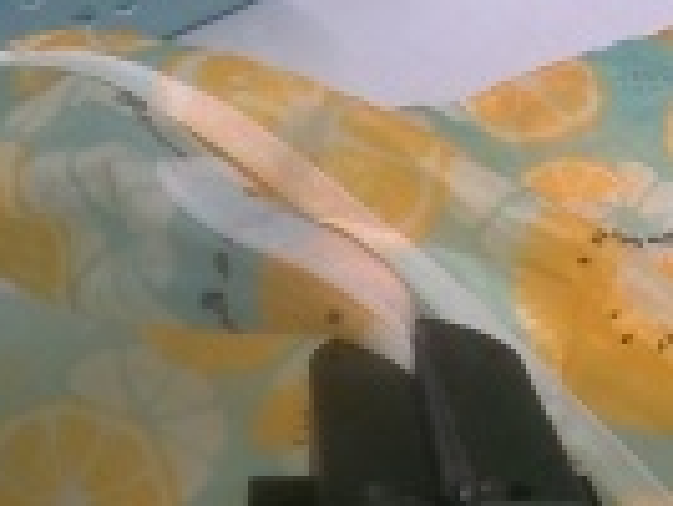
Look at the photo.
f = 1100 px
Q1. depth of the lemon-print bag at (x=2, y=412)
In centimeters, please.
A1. 22.2 cm.

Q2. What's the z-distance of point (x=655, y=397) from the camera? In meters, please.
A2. 0.235 m.

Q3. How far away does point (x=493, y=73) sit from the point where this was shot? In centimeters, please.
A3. 36.7 cm.

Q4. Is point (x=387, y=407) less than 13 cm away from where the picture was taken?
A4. Yes.

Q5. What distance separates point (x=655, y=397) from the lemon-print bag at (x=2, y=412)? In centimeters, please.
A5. 13.7 cm.

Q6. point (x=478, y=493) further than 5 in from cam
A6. No.

